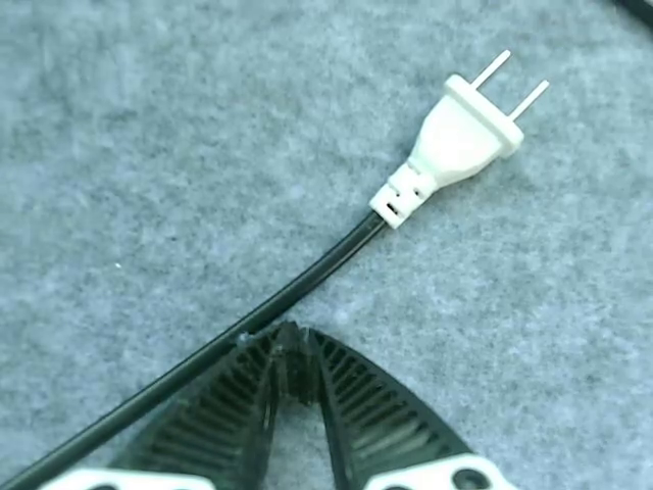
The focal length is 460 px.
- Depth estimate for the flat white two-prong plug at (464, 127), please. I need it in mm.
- Close to 115mm.
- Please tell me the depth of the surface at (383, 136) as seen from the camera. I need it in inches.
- 4.9in from the camera.
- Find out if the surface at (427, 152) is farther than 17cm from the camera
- No
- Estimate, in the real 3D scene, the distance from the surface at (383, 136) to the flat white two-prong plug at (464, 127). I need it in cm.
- About 2.2cm, straight-line.
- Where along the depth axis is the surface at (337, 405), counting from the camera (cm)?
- 9.2cm, roughly.
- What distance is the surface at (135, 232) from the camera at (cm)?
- Around 12.0cm.
